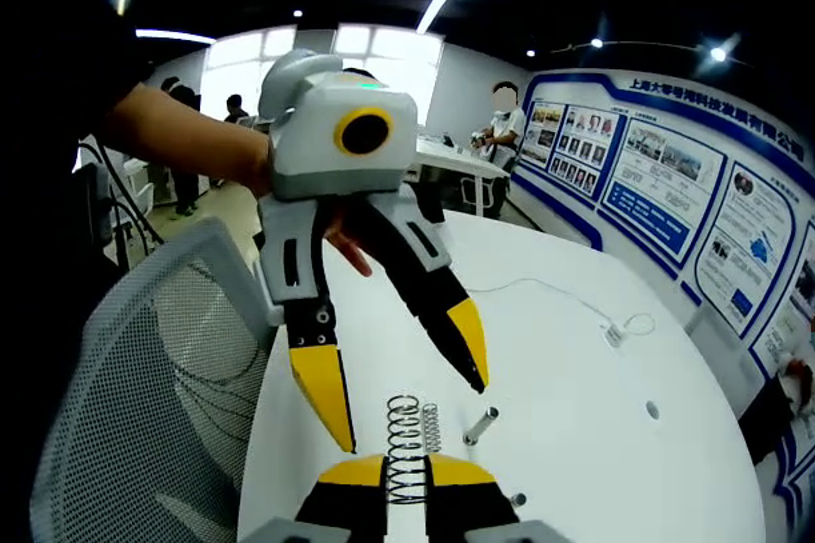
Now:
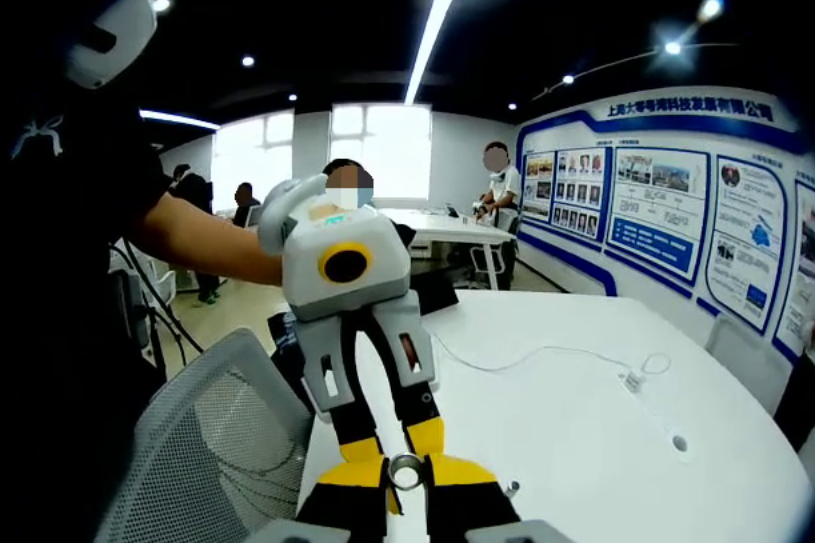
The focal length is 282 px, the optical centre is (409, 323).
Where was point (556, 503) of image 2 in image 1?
[531, 442]
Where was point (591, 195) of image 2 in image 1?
[595, 154]
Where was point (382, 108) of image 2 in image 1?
[391, 32]
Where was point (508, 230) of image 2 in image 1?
[503, 167]
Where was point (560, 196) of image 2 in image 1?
[562, 148]
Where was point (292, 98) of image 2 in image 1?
[297, 14]
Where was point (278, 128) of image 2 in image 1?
[277, 43]
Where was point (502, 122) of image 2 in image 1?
[517, 65]
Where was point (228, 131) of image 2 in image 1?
[224, 45]
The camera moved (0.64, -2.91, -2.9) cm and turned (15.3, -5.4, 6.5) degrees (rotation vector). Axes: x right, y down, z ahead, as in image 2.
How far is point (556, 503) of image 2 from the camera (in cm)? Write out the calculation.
In image 1: (531, 442)
Lens distortion: too large to triangulate
Depth by eye ≈ 25.1 cm
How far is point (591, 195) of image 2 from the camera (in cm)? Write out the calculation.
In image 1: (595, 154)
Lens distortion: too large to triangulate
Depth by eye ≈ 241.0 cm
